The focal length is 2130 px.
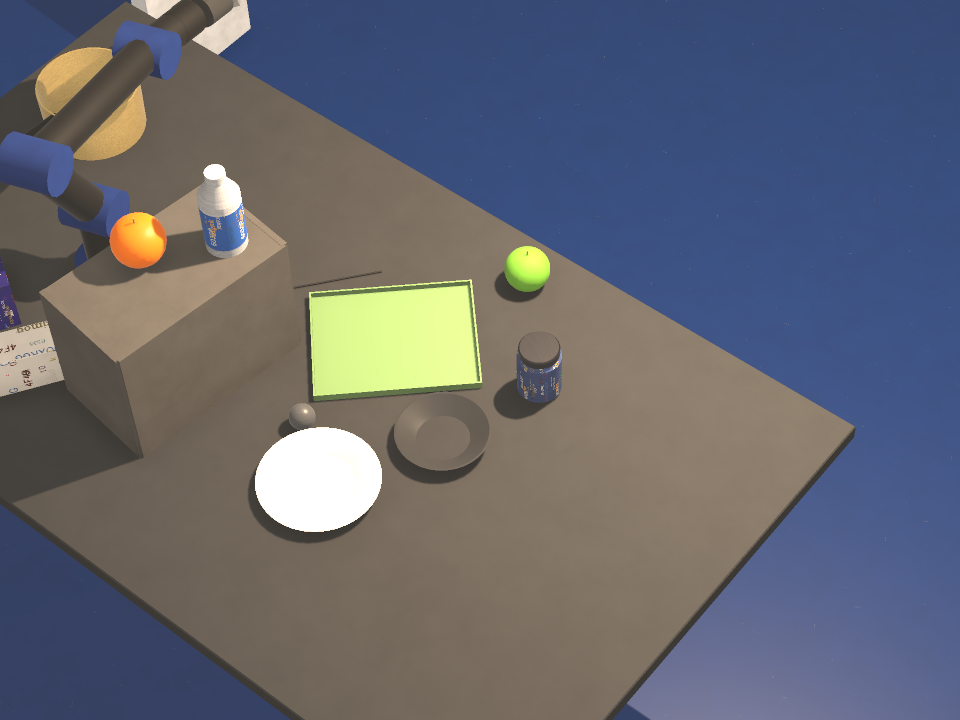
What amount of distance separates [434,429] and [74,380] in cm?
53.8

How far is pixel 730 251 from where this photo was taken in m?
4.47

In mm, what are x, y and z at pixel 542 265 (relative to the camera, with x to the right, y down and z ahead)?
(96, -145, 3265)

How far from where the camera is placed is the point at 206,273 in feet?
9.99

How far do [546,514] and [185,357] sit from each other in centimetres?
56.5

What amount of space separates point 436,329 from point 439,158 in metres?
1.45

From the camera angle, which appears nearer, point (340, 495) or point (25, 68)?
point (340, 495)

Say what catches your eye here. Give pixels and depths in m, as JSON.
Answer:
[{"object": "jar", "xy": [539, 367], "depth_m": 3.102}, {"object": "plate", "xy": [318, 479], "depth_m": 3.091}]

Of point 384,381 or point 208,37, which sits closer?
point 384,381

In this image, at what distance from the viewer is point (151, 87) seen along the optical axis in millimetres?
3605

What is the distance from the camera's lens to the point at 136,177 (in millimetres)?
3477

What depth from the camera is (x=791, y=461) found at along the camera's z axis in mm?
3095

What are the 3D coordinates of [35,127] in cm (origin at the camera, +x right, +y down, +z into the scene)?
(-71.2, -37.2, 340.9)

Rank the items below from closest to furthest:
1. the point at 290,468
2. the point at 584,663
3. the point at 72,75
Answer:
the point at 584,663
the point at 290,468
the point at 72,75

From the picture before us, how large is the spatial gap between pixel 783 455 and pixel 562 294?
443mm

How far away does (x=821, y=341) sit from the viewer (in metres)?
4.32

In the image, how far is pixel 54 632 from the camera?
3.94 m

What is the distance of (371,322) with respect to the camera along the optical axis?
327.2 cm
